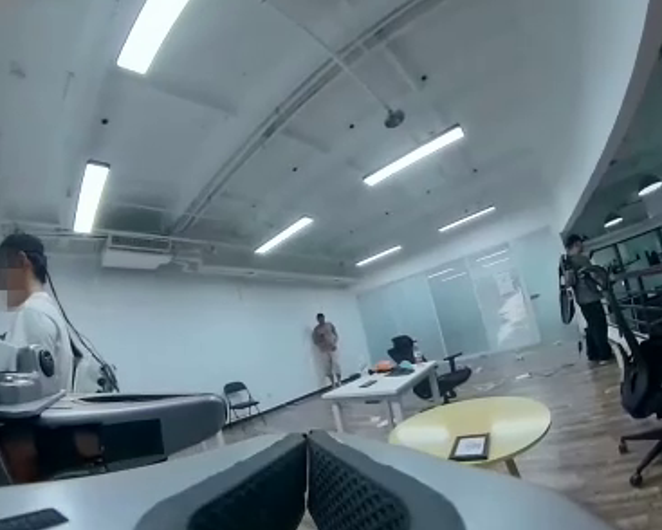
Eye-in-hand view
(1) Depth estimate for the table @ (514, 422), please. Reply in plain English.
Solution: The table @ (514, 422) has a depth from the camera of 0.77 m.
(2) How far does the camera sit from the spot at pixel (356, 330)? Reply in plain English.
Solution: The spot at pixel (356, 330) is at a depth of 7.41 m.
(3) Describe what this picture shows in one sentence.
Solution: It shows a large room with tables, chairs, long ceiling lights and three people standing around, seen at a tilt past a dark gripper at the bottom.
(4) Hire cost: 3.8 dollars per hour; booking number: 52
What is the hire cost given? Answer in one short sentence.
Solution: The hire cost is 3.8 dollars per hour.
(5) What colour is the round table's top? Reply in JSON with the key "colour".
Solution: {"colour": "yellow"}
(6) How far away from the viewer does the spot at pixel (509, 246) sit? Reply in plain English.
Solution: The photo places the spot at pixel (509, 246) at a depth of 5.64 m.
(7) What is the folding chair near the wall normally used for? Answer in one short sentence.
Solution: It is normally used for sitting on.
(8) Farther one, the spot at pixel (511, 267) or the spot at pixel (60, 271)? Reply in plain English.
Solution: From the camera's viewpoint, the farther of the spot at pixel (511, 267) and the spot at pixel (60, 271) is the spot at pixel (511, 267).
